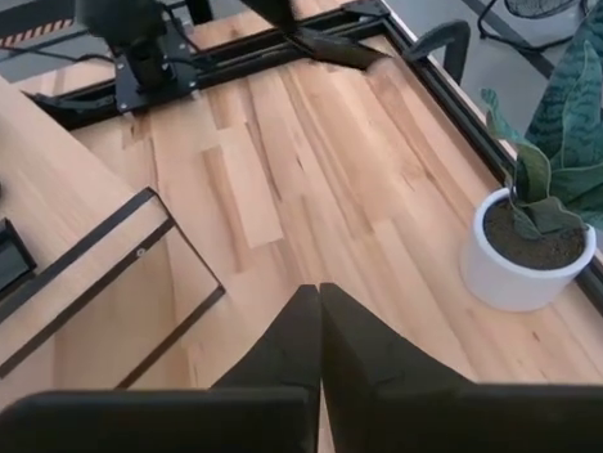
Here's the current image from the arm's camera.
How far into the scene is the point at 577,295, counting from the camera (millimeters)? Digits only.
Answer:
404
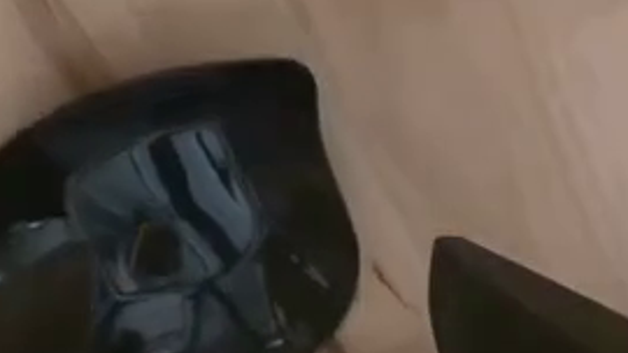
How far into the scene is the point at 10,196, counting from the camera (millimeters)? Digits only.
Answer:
152
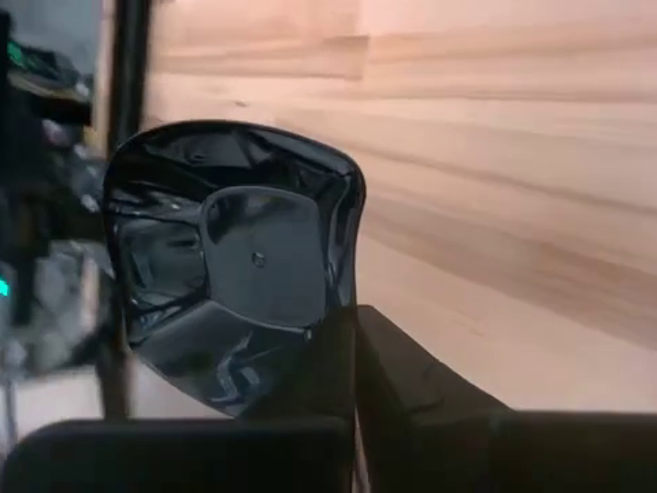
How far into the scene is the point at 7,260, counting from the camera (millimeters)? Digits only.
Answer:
451
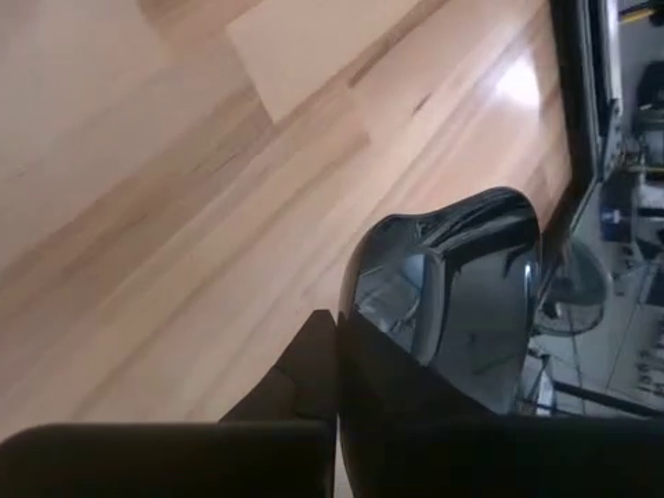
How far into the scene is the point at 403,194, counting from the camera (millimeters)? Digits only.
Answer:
262
